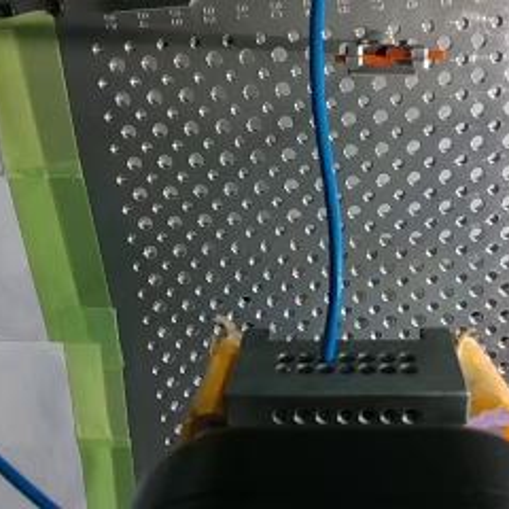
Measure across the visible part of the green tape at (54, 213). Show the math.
True size: about 5.0 cm
Opposite edges: (31, 267), (99, 250)
Size in the image = sqrt((99 - 31)^2 + (267 - 250)^2) = 70 px
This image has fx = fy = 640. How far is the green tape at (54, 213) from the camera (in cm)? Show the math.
Depth = focal length * true size / size in the image = 640 * 5.0 / 70 = 45.7 cm
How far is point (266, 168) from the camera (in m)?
0.41
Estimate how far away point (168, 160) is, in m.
0.41
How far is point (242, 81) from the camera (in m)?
0.39
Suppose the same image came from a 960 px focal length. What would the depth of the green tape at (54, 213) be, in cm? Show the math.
Depth = focal length * true size / size in the image = 960 * 5.0 / 70 = 68.6 cm
